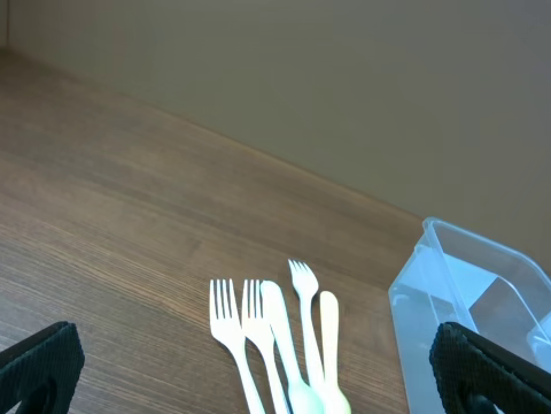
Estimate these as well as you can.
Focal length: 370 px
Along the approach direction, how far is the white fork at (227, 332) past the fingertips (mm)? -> 157 millimetres in the pointing direction.
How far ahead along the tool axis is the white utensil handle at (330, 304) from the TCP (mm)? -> It's 218 millimetres.
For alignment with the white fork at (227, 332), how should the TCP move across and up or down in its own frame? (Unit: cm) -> In the gripper frame, pointing the fingers straight at the white fork at (227, 332) calls for a shift of 2.6 centimetres left and 15.3 centimetres down.
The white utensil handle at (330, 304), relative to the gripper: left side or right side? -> Right, as far as I can tell.
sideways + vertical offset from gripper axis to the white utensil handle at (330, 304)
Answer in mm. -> To line the gripper up with the white utensil handle at (330, 304) in its own frame, it should move 69 millimetres right and 175 millimetres down.
